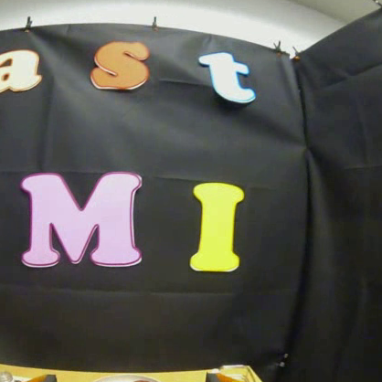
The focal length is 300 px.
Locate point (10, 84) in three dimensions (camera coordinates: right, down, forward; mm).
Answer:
(-582, -468, 848)

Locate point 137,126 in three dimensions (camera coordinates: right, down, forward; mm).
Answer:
(-157, -236, 910)

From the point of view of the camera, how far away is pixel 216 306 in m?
0.834

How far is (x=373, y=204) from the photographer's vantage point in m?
0.797

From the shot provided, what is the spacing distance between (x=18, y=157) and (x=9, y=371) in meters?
0.717

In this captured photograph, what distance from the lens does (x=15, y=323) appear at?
2.208ft

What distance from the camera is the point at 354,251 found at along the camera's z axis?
818mm

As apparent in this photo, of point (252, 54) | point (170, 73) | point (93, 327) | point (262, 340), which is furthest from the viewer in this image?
point (252, 54)

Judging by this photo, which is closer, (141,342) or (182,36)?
(141,342)

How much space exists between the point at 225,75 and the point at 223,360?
1.134 meters

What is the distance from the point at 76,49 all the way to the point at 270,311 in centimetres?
124.1

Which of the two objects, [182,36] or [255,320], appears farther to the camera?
[182,36]

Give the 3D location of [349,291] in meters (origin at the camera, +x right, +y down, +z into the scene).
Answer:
(0.508, 0.314, 0.790)

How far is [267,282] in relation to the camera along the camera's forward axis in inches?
35.20

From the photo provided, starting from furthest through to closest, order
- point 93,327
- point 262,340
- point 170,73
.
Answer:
point 170,73 > point 262,340 > point 93,327

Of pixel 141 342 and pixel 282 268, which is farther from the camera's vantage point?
pixel 282 268

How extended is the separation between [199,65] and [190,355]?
3.745ft

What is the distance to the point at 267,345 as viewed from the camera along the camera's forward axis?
2.790ft

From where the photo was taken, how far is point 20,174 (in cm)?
78.3

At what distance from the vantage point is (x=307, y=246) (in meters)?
0.958

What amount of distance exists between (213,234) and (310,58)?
3.195 ft

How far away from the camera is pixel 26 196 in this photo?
77.2cm

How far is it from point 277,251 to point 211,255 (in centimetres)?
22.8
